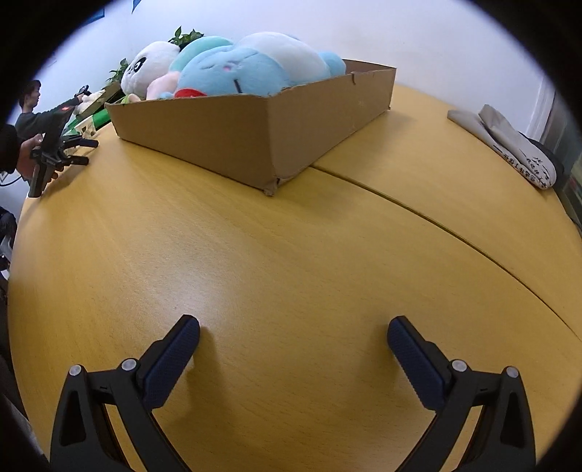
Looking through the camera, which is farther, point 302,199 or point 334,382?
point 302,199

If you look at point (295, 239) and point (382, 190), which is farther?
point (382, 190)

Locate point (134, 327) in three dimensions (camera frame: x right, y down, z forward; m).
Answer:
(-0.089, 0.043, 0.098)

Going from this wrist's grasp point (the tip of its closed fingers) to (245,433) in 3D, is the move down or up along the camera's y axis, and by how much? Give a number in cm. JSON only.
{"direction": "down", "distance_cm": 4.1}

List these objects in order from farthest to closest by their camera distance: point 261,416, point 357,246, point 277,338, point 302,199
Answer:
point 302,199 > point 357,246 > point 277,338 > point 261,416

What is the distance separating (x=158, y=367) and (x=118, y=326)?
0.214 ft

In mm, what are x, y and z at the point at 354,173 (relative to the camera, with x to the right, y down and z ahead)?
(49, -62, 166)

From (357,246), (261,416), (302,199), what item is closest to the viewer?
(261,416)

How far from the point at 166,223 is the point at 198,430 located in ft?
0.440

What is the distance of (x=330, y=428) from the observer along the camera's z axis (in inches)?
2.83

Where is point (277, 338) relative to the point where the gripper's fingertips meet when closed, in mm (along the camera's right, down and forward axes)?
(-8, 4, -32)

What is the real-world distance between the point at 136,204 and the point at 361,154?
0.675 ft

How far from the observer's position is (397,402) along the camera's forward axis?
76 mm

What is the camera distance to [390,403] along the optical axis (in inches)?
3.00

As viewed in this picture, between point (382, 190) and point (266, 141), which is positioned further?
point (382, 190)

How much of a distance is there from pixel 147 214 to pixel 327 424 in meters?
0.183

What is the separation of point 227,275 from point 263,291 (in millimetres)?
22

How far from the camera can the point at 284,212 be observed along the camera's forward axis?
142mm

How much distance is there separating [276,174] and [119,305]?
0.129 meters

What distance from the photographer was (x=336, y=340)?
9.6cm

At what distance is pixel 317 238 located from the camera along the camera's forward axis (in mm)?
130

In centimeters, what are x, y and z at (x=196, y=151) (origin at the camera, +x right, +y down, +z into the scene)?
(-7.9, -8.3, 15.9)

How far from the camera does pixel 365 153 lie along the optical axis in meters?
0.185

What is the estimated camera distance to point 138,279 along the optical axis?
4.58 inches

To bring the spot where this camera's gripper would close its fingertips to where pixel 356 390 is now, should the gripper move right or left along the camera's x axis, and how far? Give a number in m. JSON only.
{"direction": "right", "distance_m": 0.027}

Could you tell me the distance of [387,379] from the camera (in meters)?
0.084

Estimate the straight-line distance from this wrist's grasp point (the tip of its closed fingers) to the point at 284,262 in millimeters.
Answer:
33
